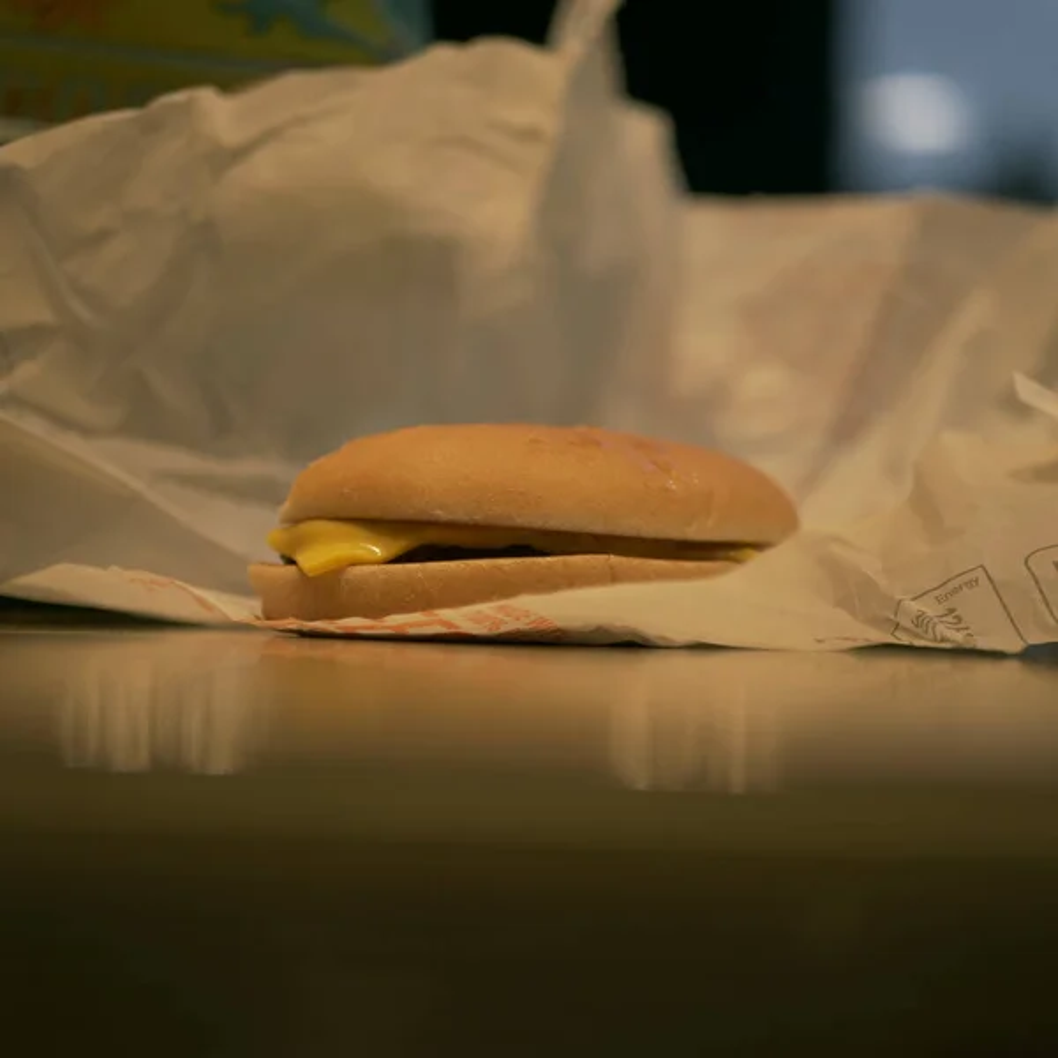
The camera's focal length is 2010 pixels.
<question>How far is the top bun @ (545, 484) located from the bottom bun @ (448, 584)? In centimetres, please.</question>
<answer>Best guess: 2.7cm.</answer>
<question>What depth would a depth sensor at the camera report for the top bun @ (545, 484)? In centimetres, please.</question>
<answer>The camera is 38.5cm from the top bun @ (545, 484).</answer>
<question>Distance from camera to the bottom bun @ (448, 584): does it exceed 30cm? (Y/N)</question>
<answer>Y</answer>
<question>What depth would a depth sensor at the camera report for the melted cheese slice? In centimetres, please.</question>
<answer>About 39.1cm from the camera.</answer>
<question>At what distance from the camera does point (420, 549) appear? In centimetres, please.</question>
<answer>About 39.9cm from the camera.</answer>
